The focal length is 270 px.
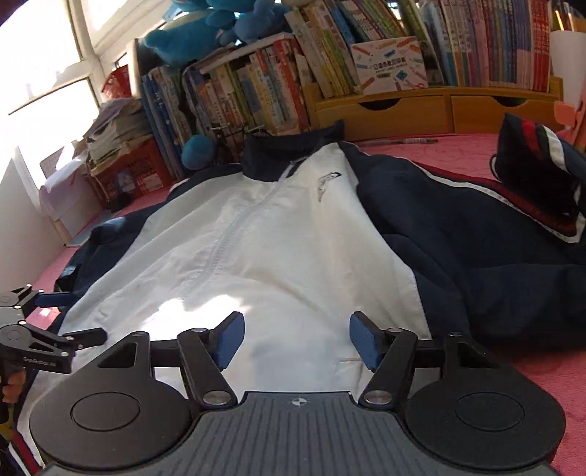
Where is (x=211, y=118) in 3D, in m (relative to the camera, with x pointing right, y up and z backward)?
(-0.193, 0.297, -0.531)

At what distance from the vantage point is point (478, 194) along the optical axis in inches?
8.25

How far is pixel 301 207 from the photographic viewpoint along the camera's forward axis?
11.19 inches

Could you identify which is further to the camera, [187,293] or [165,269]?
[165,269]

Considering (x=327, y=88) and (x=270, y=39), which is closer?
(x=270, y=39)

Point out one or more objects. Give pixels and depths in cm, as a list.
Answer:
- white hem [286,359]: 15.2 cm
- blue plush [198,150]: 52.5 cm

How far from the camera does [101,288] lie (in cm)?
27.3

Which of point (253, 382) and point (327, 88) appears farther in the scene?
point (327, 88)

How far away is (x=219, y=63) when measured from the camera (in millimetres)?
443

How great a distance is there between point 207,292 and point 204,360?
155 millimetres

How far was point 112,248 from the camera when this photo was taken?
0.320m

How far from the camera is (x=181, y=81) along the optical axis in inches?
18.80

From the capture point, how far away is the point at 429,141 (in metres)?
0.391

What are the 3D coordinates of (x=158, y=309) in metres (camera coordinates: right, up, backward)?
(-0.125, -0.050, -0.217)

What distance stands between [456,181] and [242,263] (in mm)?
237

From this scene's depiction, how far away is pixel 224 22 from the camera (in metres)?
0.397

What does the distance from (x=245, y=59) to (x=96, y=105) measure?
70.5 centimetres

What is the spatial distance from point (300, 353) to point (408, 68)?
449mm
